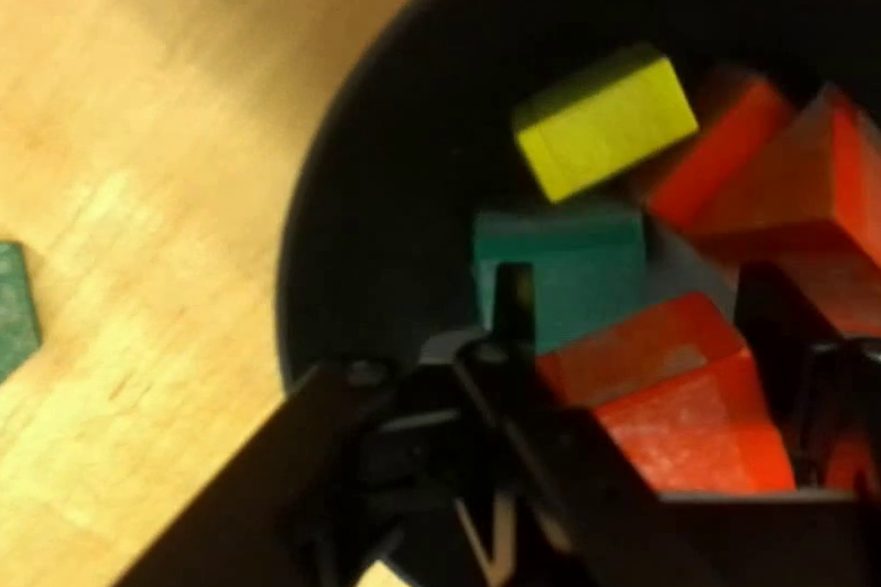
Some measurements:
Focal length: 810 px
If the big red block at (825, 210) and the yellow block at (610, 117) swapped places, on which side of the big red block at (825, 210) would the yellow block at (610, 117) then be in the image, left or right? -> right
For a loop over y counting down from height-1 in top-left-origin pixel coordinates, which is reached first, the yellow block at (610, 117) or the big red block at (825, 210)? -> the big red block
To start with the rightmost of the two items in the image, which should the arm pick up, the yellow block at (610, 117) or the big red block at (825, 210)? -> the big red block
